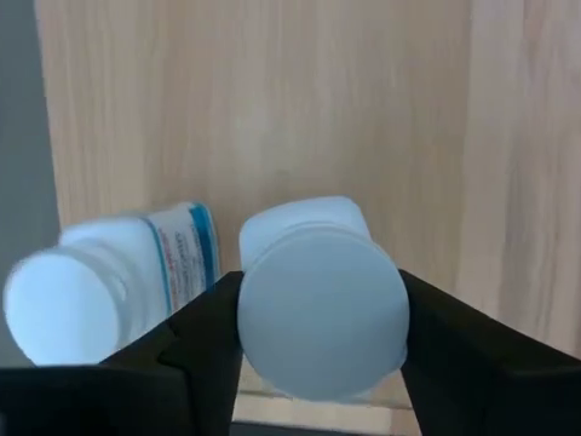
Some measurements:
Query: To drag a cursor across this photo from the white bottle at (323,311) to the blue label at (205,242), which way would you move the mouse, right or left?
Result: left
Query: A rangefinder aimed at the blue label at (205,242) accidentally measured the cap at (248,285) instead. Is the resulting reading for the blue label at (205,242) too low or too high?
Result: too low
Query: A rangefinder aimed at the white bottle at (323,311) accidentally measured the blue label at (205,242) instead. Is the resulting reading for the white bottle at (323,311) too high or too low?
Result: too high
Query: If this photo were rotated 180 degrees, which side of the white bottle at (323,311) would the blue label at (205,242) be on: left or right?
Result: right
